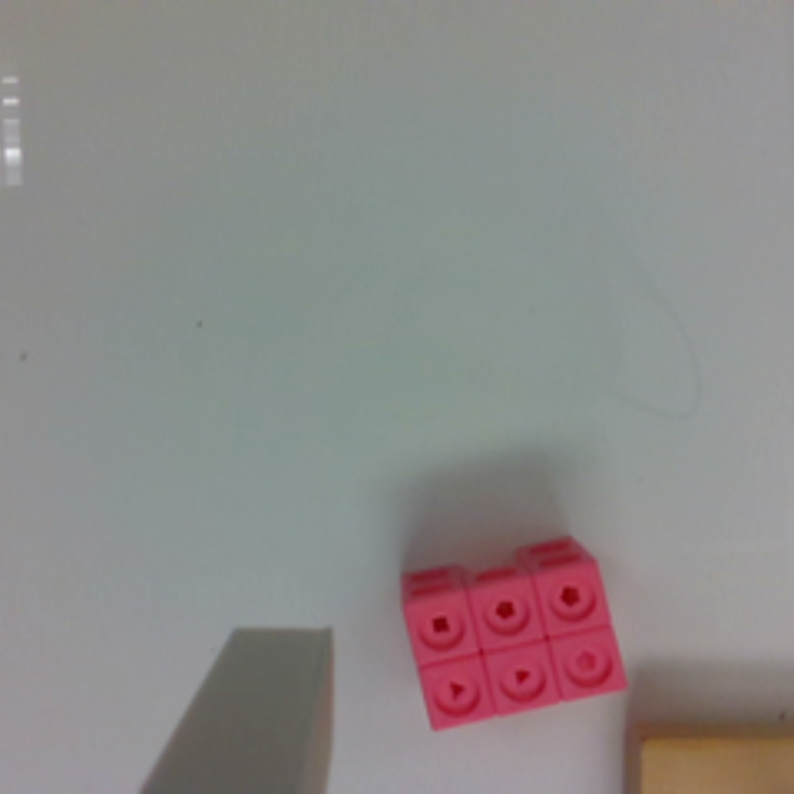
the pink block @ (521,676) est. width	1.8 centimeters.
